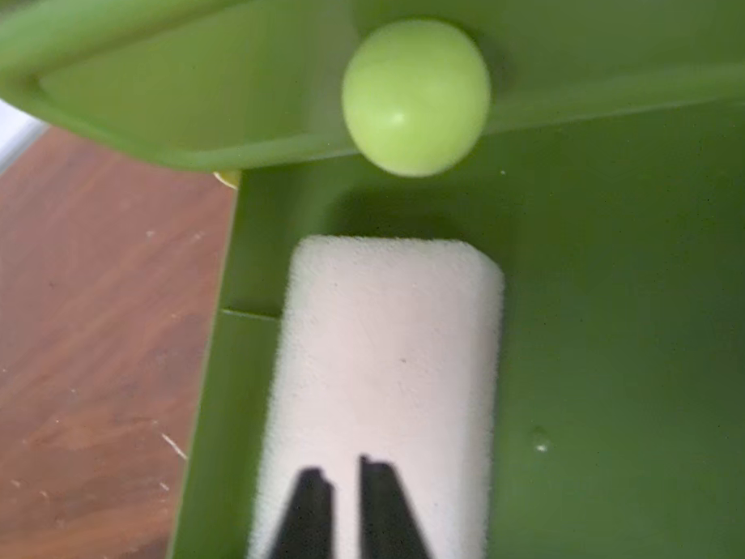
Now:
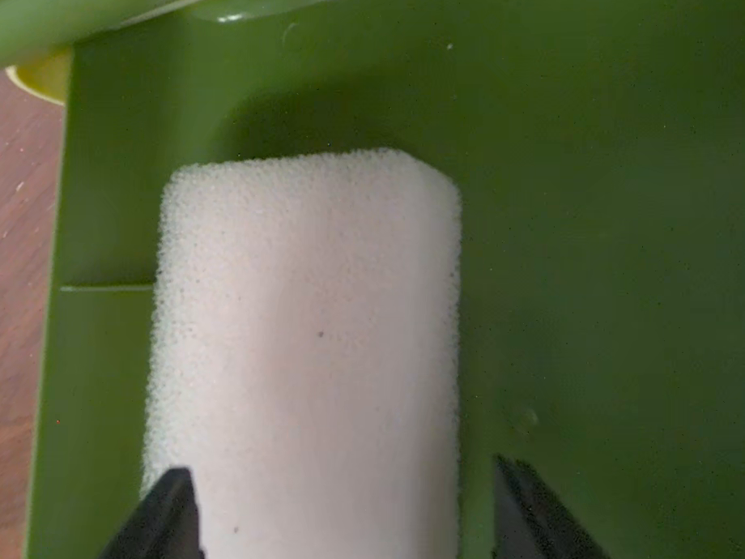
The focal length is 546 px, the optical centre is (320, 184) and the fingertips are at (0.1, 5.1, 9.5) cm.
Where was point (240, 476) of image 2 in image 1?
[338, 456]
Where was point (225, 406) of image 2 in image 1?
[329, 406]
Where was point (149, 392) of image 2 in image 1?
[271, 393]
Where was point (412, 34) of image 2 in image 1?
[476, 163]
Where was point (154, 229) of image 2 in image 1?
[284, 277]
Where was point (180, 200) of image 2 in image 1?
[306, 259]
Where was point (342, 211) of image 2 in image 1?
[424, 279]
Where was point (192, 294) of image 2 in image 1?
[309, 325]
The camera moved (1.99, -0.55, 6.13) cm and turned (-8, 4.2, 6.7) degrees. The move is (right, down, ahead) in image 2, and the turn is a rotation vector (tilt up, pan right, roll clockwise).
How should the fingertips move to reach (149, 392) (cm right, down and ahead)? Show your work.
Match in image 1: (271, 393)
Lens distortion: small
Corrected for the turn = (271, 393) rotated by (8, -4.2, -6.7) degrees = (253, 317)
Disparity in x = 253 - 149 = 104 px
Pixels from centre = 253 - 320 = -67 px
Depth = (focal length * move right - pixels from centre * move ahead) / disparity = (546 * 1.99 - (-67) * 6.13) / 104 = (1086.54 - (-410.71)) / 104 = 1497.25 / 104 = 14.4 cm
Right of the camera ≈ -4.5 cm
Down from the camera ≈ 5.1 cm
Offset = (right, down, depth) - fingertips = (-4.5, 5.1, 14.4) - (0.1, 5.1, 9.5) = (-4.6, 0.0, 4.9) cm
Between the fingers? no
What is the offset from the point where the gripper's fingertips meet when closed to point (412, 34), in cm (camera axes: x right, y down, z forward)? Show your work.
Match in image 1: (476, 163)
Lens distortion: small, but non-square pixels can throw off triangulation
Depth by eye ≈ 13.2 cm
Right of the camera ≈ 2.2 cm
Down from the camera ≈ -3.4 cm
Offset = (right, down, depth) - fingertips = (2.2, -3.4, 13.2) - (0.1, 5.1, 9.5) = (2.1, -8.5, 3.7) cm
Between the fingers? no
